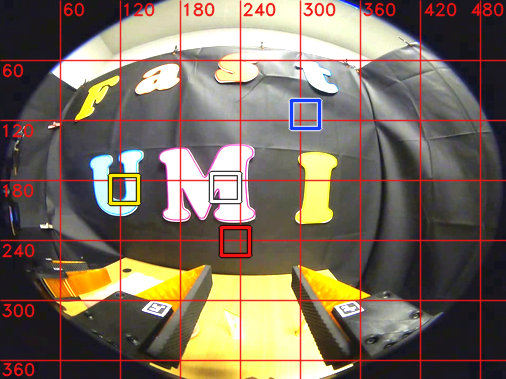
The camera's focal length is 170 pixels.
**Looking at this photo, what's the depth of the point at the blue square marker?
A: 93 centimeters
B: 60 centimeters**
B

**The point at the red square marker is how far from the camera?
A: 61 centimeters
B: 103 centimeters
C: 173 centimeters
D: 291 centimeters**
A

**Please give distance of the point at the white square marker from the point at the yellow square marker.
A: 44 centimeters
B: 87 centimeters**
A

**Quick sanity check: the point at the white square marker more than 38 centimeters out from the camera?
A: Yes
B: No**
A

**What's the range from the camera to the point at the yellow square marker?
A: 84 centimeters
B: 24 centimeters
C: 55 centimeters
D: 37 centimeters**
C

